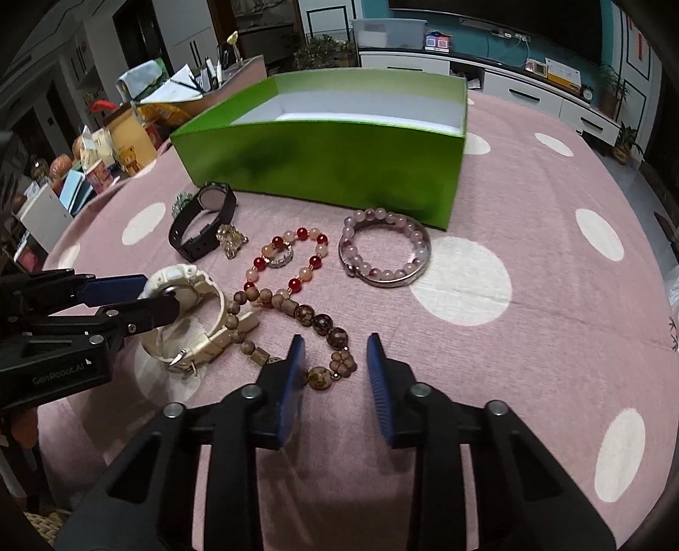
<question>i need the depth for the spot at (377, 294)</question>
<answer>0.155 m</answer>
<question>i need the depth for the spot at (226, 413)</question>
<answer>0.067 m</answer>
<question>i need the depth for the spot at (318, 249)</question>
<answer>0.174 m</answer>
<question>i need the depth for the spot at (323, 348)</question>
<answer>0.140 m</answer>
<question>i need the depth for the spot at (446, 76)</question>
<answer>0.223 m</answer>
<question>i need the depth for the spot at (216, 272)</question>
<answer>0.182 m</answer>
